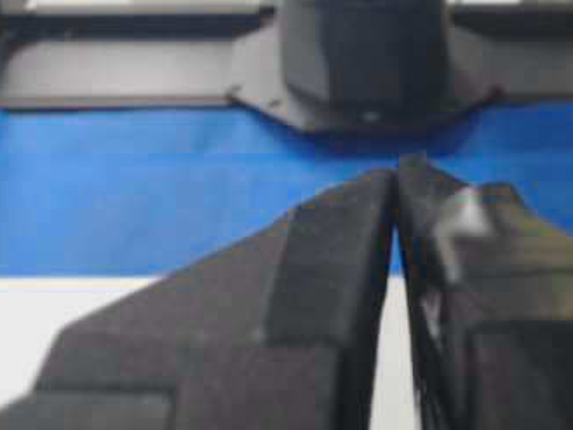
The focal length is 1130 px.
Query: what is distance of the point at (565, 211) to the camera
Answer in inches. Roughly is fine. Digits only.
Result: 22
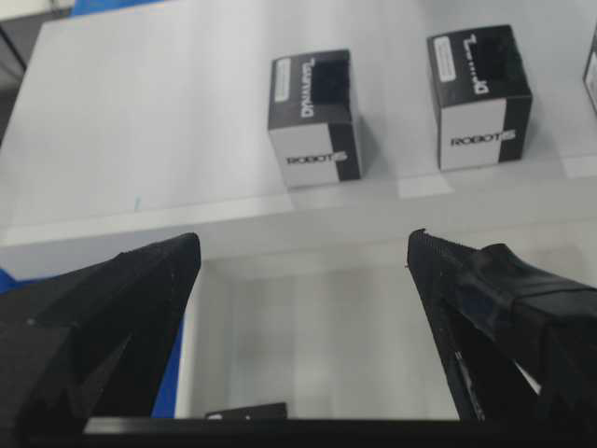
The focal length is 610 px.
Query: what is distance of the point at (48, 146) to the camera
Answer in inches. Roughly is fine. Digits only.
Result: 17
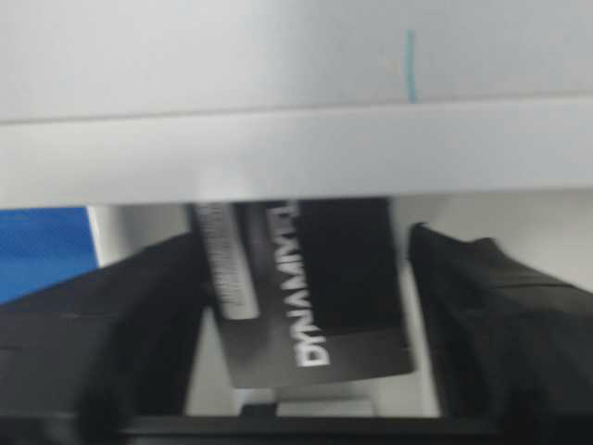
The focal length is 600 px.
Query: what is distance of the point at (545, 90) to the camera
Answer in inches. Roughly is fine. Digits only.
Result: 4
